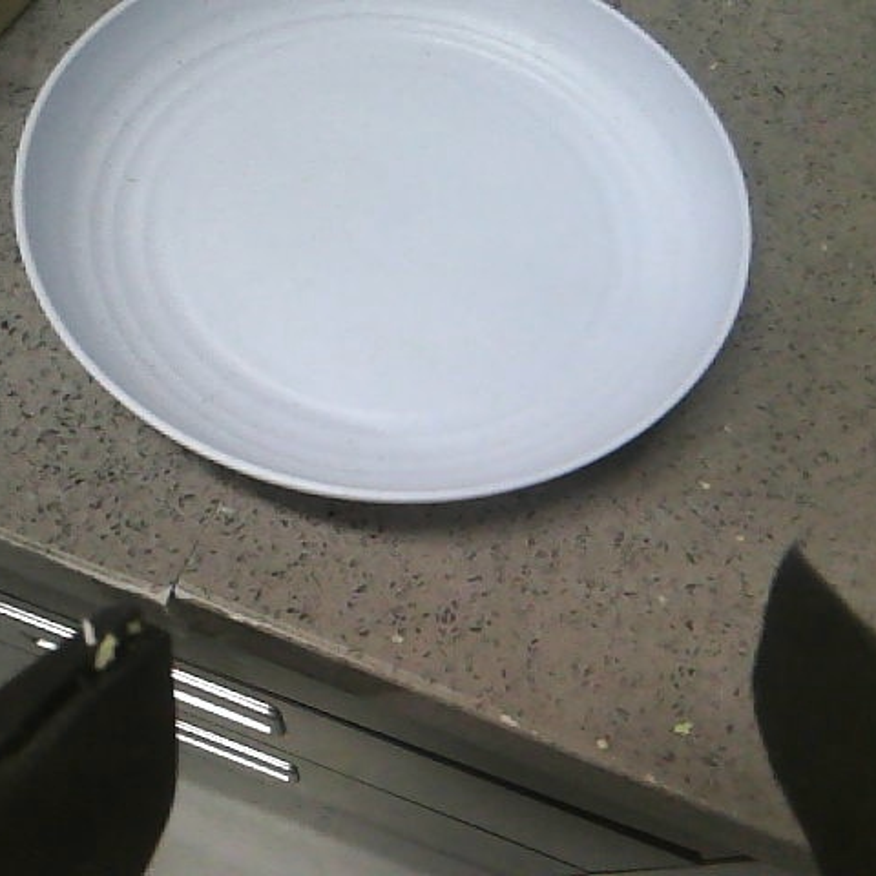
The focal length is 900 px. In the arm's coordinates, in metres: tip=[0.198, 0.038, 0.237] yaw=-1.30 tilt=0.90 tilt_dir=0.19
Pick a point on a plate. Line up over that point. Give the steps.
Plate: pixel (387, 250)
Going straight down, the gripper lands at: (412, 805)
Error right in the picture ≈ -0.011 m
Error up in the picture ≈ 0.170 m
Picture right, in the arm's axes = (cos(yaw), sin(yaw)) = (cos(-1.30), sin(-1.30)) = (0.267, -0.964)
Picture up, in the arm's axes = (-sin(yaw), cos(yaw)) = (0.964, 0.267)
Move = error right * picture right + error up * picture up = -0.011 * (0.267, -0.964) + 0.170 * (0.964, 0.267) = (0.161, 0.056) m
New position = tip + move = (0.198, 0.038) + (0.161, 0.056) = (0.359, 0.094) m
Distance to move = sqrt(0.161^2 + 0.056^2) = 0.170 m
Lined up before moving (within 0.02 m)? 0.170 >= 0.02, so no
